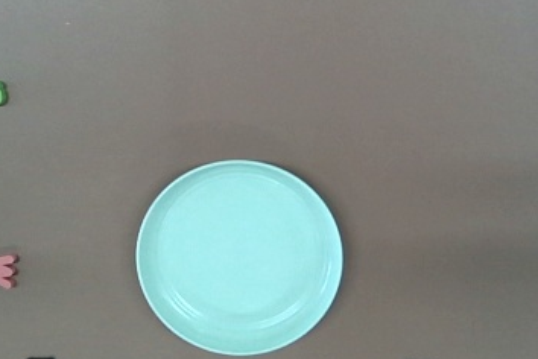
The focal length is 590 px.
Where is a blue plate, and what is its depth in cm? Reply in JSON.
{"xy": [237, 250], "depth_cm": 58.3}
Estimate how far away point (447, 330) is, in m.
0.600
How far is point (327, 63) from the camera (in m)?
0.551
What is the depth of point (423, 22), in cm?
54.3
